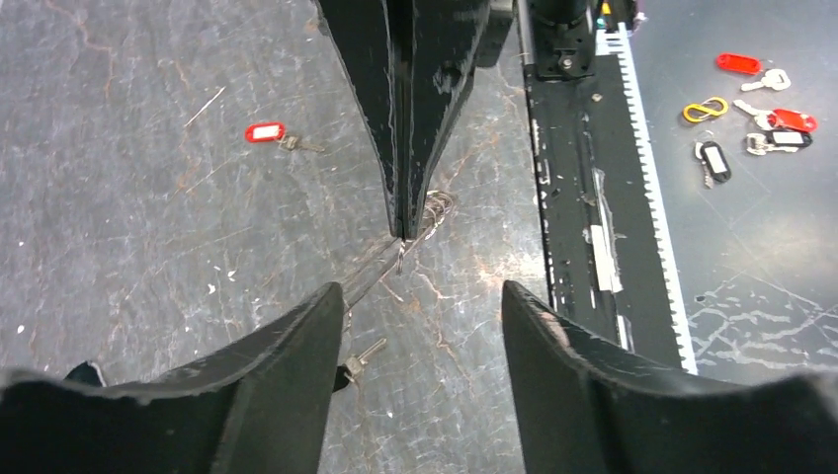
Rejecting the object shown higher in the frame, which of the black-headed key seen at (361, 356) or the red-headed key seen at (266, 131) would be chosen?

The black-headed key

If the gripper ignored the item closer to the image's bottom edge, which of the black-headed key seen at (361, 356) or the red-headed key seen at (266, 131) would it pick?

The red-headed key

